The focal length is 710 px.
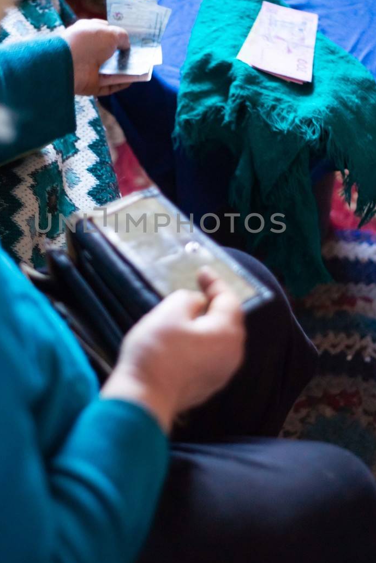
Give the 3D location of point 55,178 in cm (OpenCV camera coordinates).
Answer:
(-20, -16, 106)

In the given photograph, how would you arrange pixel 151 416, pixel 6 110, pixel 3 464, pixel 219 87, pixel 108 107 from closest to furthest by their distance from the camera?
pixel 3 464 → pixel 151 416 → pixel 6 110 → pixel 219 87 → pixel 108 107

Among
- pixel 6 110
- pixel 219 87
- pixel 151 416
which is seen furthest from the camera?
pixel 219 87

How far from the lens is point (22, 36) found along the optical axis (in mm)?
1192

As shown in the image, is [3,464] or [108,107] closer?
[3,464]

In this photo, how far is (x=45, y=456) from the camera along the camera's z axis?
60 cm

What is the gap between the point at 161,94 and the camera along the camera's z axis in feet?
3.87

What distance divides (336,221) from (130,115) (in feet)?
1.80

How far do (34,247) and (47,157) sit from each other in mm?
154

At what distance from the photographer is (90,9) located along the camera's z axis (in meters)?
2.04

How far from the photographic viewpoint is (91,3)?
2.06 metres

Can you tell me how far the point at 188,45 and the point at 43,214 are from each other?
0.41 m

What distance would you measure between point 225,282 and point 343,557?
0.95ft

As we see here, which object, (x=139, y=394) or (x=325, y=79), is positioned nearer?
(x=139, y=394)

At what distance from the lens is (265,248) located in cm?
127

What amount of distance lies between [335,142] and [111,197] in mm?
362

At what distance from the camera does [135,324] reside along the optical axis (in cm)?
76

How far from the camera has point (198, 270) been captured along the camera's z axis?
2.45ft

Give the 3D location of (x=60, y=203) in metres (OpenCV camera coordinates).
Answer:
(-0.20, -0.12, 1.08)

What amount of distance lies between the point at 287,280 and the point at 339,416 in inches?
10.6

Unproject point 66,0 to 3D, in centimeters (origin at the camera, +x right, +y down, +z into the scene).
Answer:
(-37, -85, 206)

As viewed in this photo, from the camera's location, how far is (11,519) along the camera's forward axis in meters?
0.51

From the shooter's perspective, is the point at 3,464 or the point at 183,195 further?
the point at 183,195
